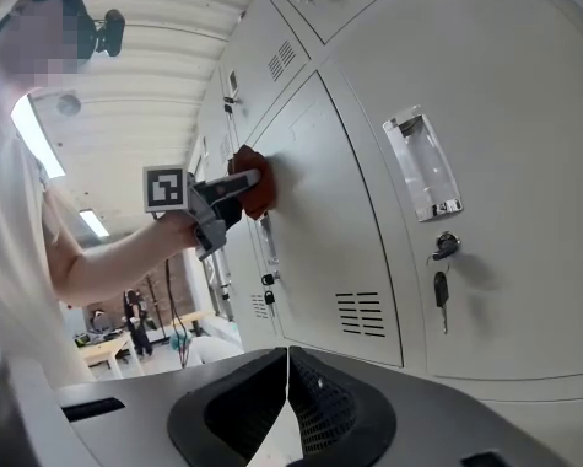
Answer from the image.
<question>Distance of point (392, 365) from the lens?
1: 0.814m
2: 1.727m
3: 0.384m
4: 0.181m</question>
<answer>4</answer>
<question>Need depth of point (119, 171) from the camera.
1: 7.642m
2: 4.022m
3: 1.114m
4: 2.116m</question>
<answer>4</answer>
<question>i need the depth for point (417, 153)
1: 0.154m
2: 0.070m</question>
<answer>1</answer>
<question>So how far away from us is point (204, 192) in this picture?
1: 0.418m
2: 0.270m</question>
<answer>2</answer>
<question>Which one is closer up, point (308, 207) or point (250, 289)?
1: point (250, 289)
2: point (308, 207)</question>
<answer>2</answer>
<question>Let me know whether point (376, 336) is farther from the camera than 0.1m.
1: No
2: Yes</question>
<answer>2</answer>
